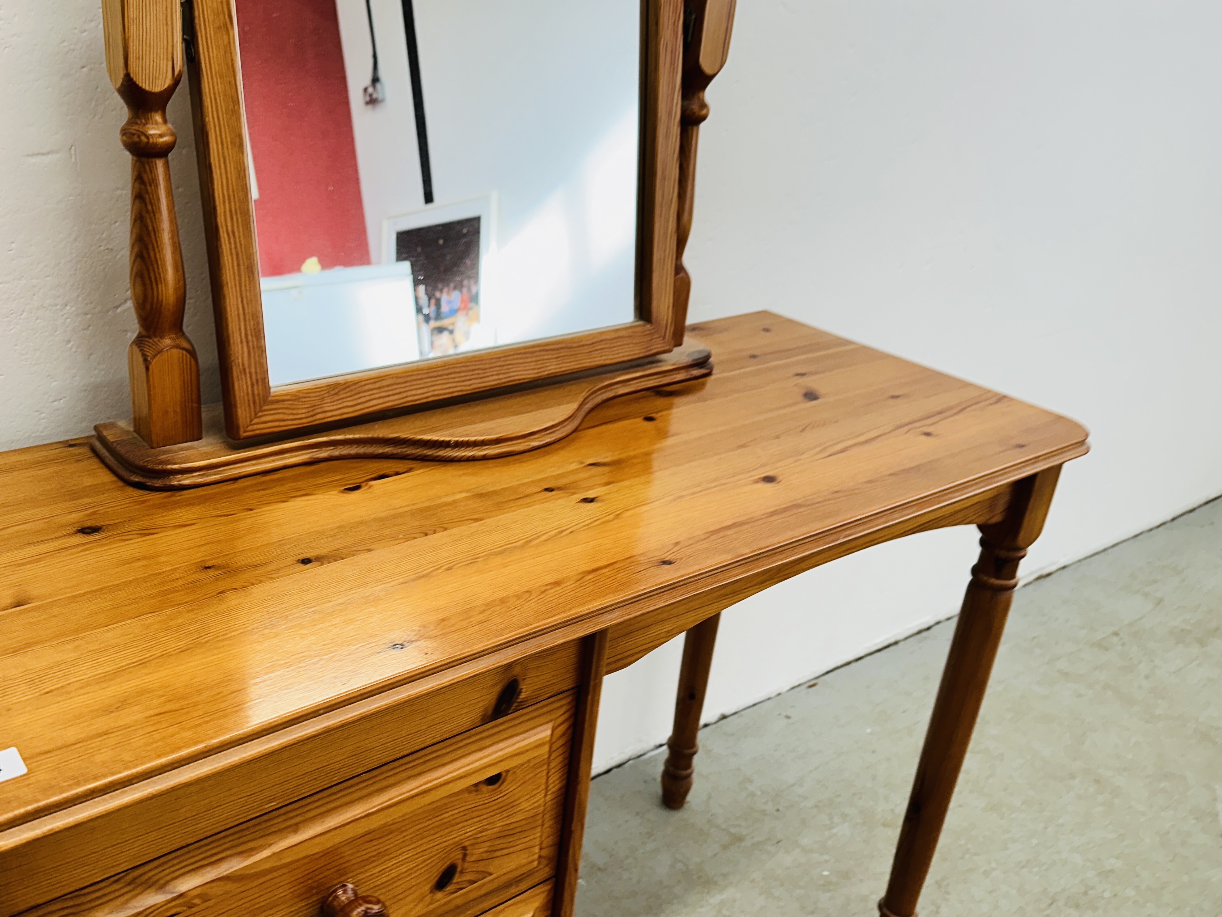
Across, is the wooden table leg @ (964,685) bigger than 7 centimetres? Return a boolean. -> false
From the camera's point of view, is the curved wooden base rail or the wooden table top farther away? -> the curved wooden base rail
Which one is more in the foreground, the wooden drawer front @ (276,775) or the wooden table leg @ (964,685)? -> the wooden drawer front
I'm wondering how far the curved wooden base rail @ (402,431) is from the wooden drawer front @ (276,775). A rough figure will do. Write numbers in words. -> thirty-six centimetres
